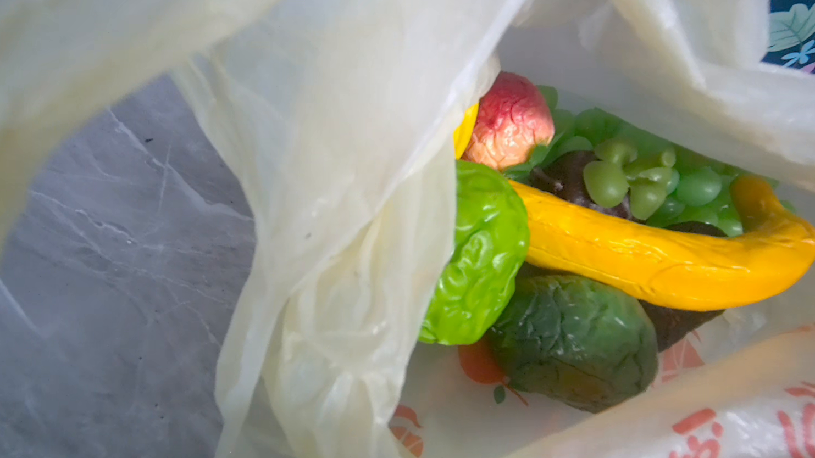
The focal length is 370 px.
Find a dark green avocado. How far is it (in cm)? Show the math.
Position in the image: (574, 338)
Endpoints: (556, 398), (594, 280)
Span in the image = √((594 - 556)² + (398 - 280)²) = 124 px
True span ≈ 4.9 cm
Depth = focal length × true span / span in the image = 370 × 4.9 / 124 = 14.6 cm
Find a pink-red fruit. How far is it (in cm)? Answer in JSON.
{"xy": [510, 122], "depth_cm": 17.7}
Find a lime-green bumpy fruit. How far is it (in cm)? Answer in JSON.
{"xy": [476, 252], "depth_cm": 12.2}
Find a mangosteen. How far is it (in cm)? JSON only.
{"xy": [555, 178], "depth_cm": 18.8}
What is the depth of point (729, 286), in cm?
16.3
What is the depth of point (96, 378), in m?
0.138
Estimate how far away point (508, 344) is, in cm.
15.2
